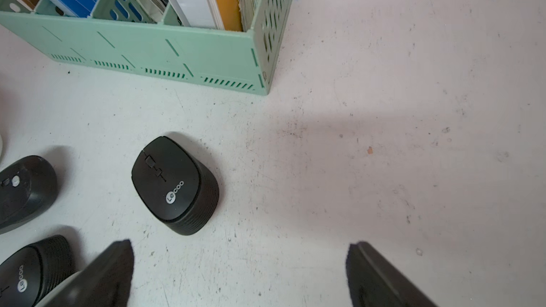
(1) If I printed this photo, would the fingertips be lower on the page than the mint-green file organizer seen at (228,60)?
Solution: Yes.
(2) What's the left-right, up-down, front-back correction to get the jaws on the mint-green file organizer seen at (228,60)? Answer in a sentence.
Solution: The mint-green file organizer is 1.6 cm to the left, 3.6 cm up and 15.2 cm forward.
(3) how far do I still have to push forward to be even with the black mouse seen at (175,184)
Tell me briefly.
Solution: 10.4 cm or so.
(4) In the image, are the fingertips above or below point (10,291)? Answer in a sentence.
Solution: In the image, the fingertips are above point (10,291).
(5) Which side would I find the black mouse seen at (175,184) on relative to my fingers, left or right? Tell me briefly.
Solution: Left, as far as I can tell.
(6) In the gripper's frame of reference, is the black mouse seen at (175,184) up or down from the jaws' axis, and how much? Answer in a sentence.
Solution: For the arm to point straight at the black mouse seen at (175,184), its up/down shift in gripper coordinates is 5.5 cm down.
